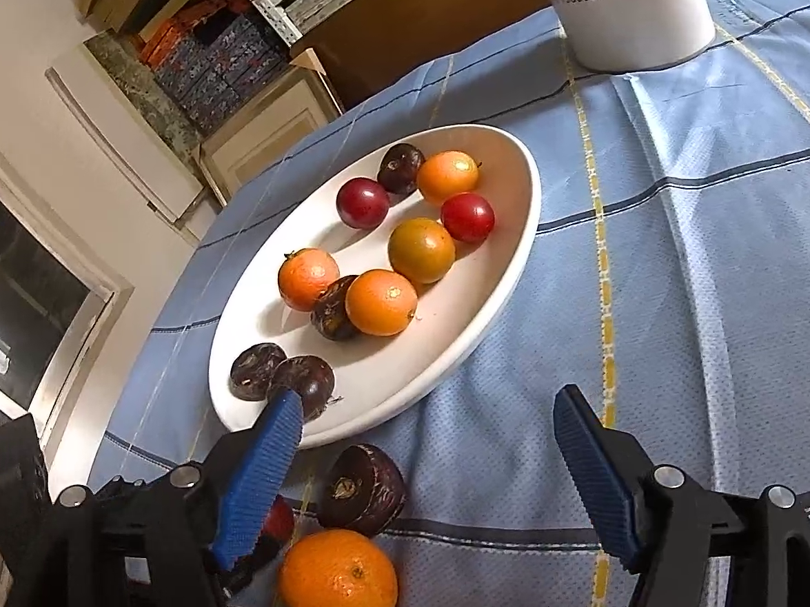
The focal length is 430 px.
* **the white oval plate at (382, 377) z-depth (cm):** 21.7
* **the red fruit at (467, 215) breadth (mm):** 30
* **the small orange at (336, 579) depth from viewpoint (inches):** 4.9
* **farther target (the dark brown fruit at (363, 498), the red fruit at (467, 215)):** red fruit
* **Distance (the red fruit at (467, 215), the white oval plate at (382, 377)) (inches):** 3.9
